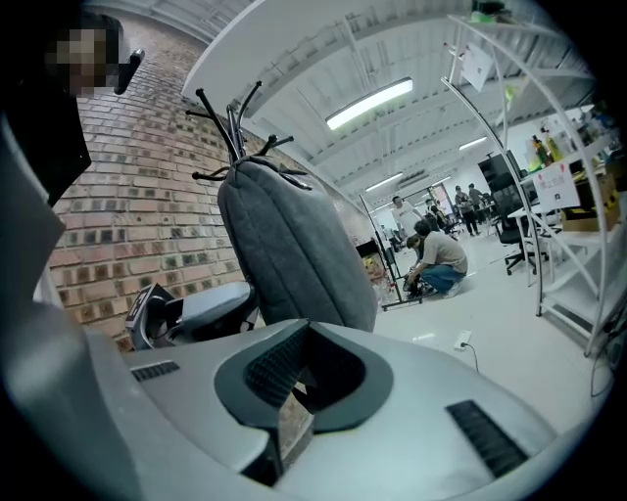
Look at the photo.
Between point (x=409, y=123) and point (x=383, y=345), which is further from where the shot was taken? point (x=409, y=123)
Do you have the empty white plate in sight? no
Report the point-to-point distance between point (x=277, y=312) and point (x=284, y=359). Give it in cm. ~9.2 cm
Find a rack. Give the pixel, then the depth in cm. (x=233, y=122), 39.0 cm
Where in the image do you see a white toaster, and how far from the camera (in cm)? I can't see the white toaster here.
